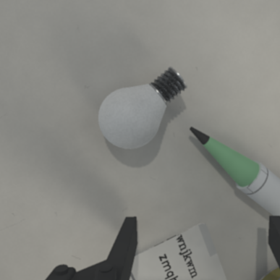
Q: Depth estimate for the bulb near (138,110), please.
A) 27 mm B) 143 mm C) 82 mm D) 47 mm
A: B)
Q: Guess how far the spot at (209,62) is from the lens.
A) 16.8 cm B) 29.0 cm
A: A)
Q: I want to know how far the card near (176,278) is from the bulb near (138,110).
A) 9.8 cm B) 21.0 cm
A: A)
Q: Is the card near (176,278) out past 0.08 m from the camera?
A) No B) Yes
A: B)
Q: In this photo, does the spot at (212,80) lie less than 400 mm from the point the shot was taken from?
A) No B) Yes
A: B)
